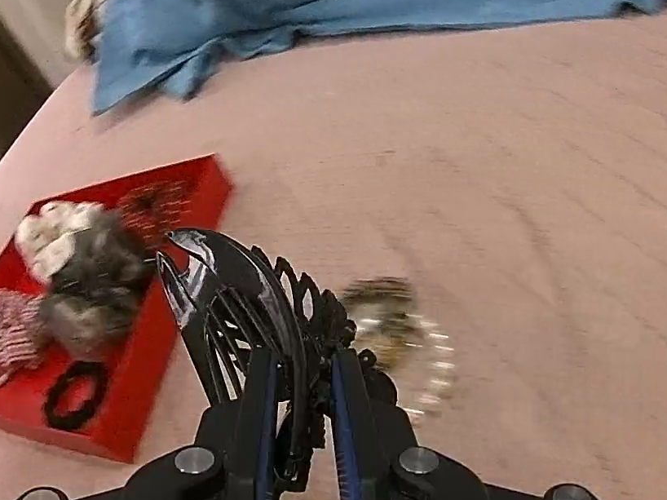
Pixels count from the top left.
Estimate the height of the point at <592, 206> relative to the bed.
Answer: 0.0 centimetres.
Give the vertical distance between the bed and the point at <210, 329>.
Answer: 11.4 centimetres.
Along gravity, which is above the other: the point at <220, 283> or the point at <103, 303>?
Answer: The point at <220, 283>.
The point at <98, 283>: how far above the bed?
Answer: 4.0 centimetres.
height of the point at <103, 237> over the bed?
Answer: 5.9 centimetres.
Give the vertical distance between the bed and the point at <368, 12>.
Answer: 1.7 centimetres.
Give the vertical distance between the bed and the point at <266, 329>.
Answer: 11.9 centimetres.
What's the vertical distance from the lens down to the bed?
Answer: 21.8 centimetres.
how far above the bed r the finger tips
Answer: 11.0 centimetres.
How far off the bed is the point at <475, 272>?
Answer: 0.0 centimetres.
